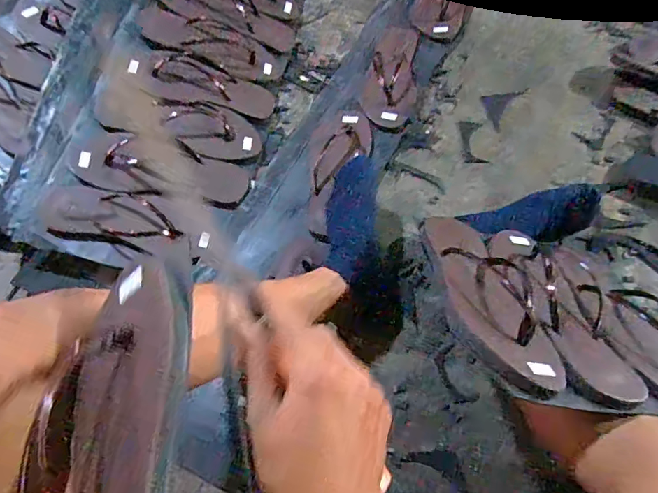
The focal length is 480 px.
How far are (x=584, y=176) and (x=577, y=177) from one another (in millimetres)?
12

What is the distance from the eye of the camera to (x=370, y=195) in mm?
715

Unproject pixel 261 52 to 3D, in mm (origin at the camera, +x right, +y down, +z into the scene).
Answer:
(-121, -350, 855)

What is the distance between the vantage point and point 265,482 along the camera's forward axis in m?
0.256

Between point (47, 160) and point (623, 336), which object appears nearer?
point (623, 336)

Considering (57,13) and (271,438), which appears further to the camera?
(57,13)

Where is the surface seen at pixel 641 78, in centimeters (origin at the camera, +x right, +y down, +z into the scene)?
(53.3, -28.7, 81.1)

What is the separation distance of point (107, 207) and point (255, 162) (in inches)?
9.03

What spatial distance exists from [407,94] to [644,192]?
389 mm

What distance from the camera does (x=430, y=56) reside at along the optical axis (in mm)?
844

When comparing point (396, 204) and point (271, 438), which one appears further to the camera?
point (396, 204)

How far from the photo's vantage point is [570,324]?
1.533 feet

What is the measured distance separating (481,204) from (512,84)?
0.867ft

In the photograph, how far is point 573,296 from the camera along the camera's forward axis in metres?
0.515

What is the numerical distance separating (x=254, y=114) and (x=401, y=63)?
0.267m

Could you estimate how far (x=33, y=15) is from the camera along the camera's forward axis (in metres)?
0.772

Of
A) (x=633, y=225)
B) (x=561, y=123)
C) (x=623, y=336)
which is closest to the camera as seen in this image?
(x=623, y=336)

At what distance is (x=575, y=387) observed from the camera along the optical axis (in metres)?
0.404

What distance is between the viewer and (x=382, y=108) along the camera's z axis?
0.782 metres

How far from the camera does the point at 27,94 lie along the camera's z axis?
29.03 inches

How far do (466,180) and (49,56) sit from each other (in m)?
0.684

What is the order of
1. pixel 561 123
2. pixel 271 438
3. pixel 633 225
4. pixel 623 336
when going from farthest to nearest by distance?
pixel 561 123 → pixel 633 225 → pixel 623 336 → pixel 271 438

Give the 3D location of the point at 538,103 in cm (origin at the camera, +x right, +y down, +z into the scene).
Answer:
(35.4, -24.3, 80.7)
